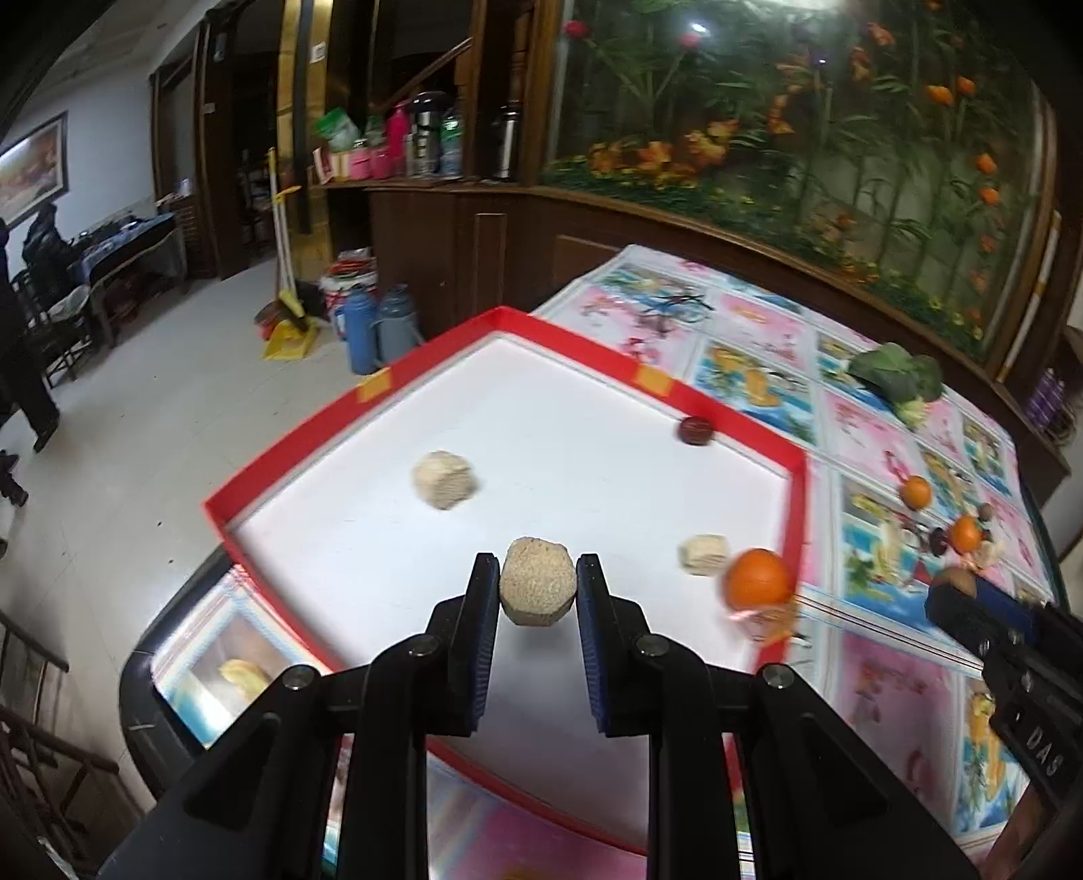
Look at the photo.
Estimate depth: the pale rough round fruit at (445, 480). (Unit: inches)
7.7 inches.
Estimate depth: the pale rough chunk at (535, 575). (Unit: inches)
4.3 inches.
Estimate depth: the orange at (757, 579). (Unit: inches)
6.7 inches.
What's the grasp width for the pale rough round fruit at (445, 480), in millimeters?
29 millimeters.
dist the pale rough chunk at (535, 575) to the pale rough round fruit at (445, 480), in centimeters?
9.9 centimeters.
